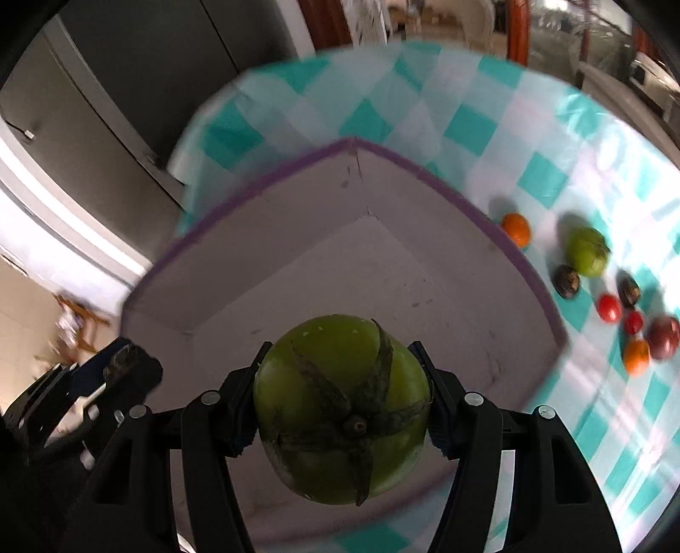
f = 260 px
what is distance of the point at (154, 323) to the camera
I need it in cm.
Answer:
The depth is 24.5 cm.
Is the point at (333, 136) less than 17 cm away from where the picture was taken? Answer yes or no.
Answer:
no
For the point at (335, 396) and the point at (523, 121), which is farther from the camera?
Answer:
The point at (523, 121) is more distant.
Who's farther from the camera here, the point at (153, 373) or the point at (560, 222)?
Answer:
The farther one is the point at (560, 222).
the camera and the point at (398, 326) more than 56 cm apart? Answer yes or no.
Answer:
no
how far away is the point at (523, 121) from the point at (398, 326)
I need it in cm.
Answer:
Just about 30.0 cm.
